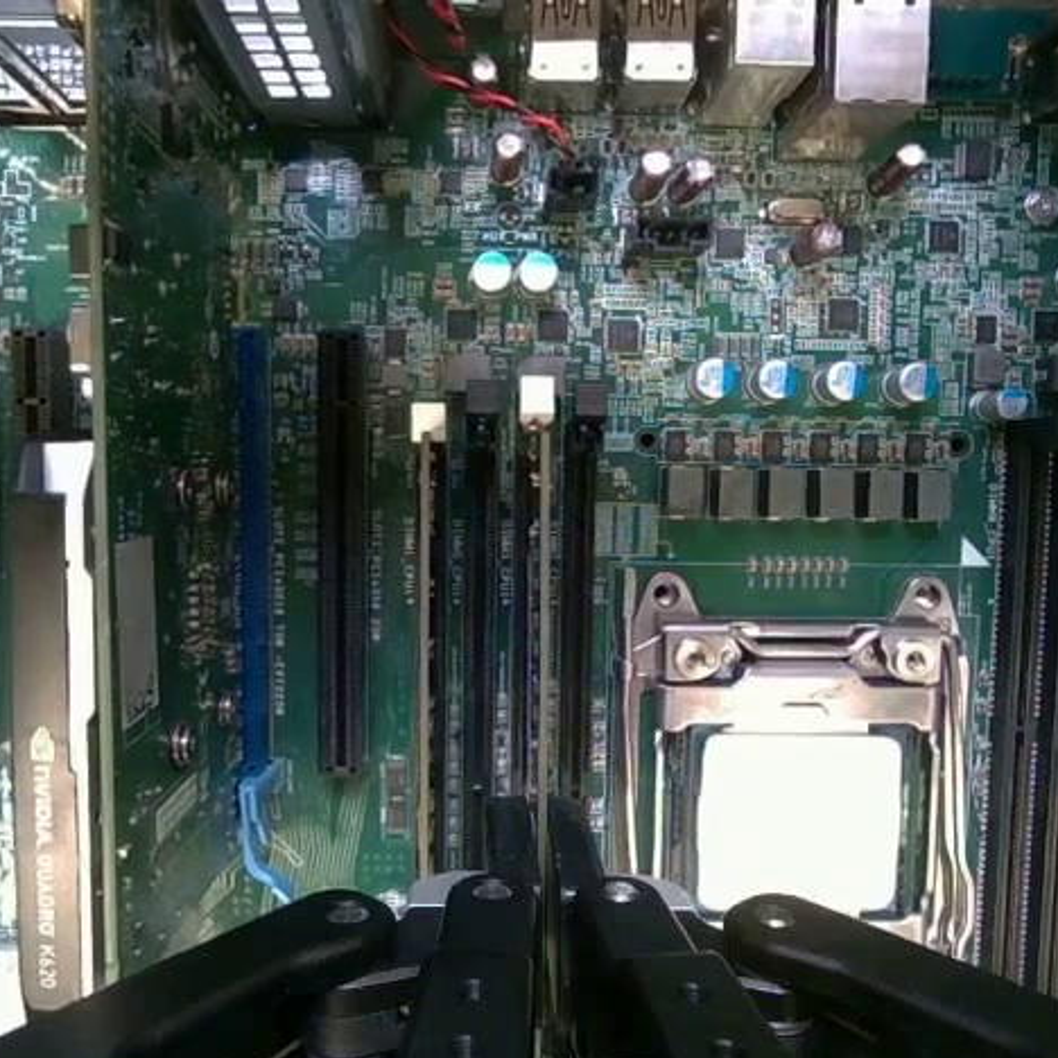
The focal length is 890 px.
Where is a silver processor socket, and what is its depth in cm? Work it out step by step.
Position in the image: (799, 679)
Edges: (626, 760), (967, 766)
Size in the image = sqrt((967 - 626)^2 + (766 - 760)^2) = 341 px
True size ≈ 7.2 cm
Distance from the camera = focal length * true size / size in the image = 890 * 7.2 / 341 = 18.8 cm
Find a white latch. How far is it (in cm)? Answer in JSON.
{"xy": [536, 401], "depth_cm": 16.7}
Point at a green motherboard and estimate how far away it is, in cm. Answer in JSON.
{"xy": [810, 295], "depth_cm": 18.4}
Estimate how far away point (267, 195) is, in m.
0.182
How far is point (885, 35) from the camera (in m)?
0.152
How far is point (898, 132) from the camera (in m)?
0.182
